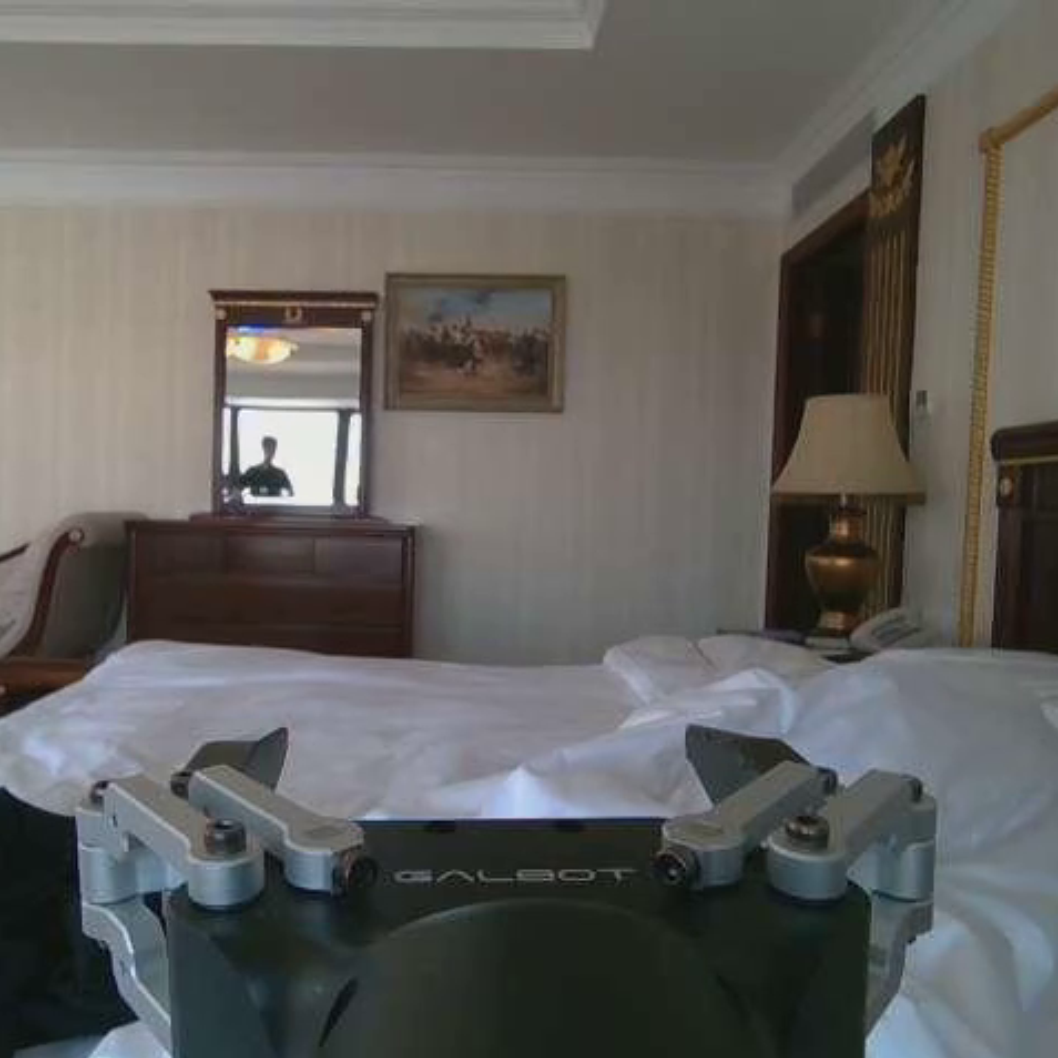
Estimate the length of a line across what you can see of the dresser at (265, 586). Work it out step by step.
Actual size ≈ 113.2 cm
Endpoints: (129, 586), (413, 586)
Size in pixels = 413 − 129 = 284 px
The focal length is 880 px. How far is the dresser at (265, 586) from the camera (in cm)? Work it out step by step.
Depth = focal length × actual size / size in pixels = 880 × 113.2 / 284 = 350.8 cm
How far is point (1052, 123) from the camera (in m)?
2.06
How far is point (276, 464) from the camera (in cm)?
387.8
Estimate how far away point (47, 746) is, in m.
1.22
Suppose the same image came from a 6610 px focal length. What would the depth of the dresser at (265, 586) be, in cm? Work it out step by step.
Depth = focal length × actual size / size in pixels = 6610 × 113.2 / 284 = 2634.7 cm
